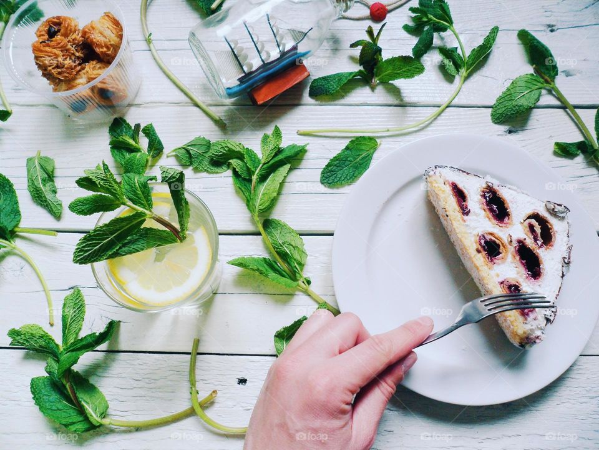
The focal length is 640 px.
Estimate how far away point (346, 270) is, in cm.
48.6
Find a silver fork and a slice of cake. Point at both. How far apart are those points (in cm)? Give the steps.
Silver fork: at (491, 309), depth: about 45.4 cm
Slice of cake: at (504, 243), depth: about 47.8 cm
Offset in the image plane: about 4.9 cm
Depth offset = 47.8 - 45.4 = 2.4 cm
Straight-line distance = sqrt(offset in the image plane^2 + depth offset^2) = sqrt(4.9^2 + 2.4^2) = 5.5 cm
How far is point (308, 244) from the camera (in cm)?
51.6
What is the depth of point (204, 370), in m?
0.506
